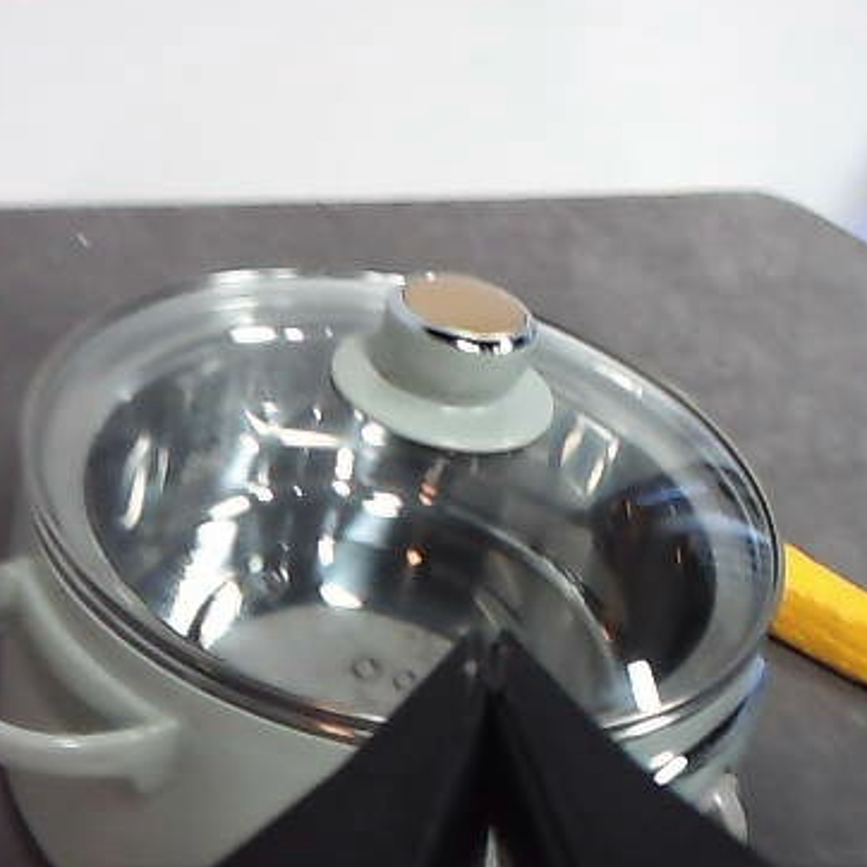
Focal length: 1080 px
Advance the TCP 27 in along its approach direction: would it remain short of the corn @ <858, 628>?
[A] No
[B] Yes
A
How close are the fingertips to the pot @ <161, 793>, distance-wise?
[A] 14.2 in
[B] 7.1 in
B
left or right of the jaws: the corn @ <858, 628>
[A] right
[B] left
A
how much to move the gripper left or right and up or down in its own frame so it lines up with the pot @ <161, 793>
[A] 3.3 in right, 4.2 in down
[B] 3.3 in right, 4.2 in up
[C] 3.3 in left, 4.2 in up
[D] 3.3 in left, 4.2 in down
D
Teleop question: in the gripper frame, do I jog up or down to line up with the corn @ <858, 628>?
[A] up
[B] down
B
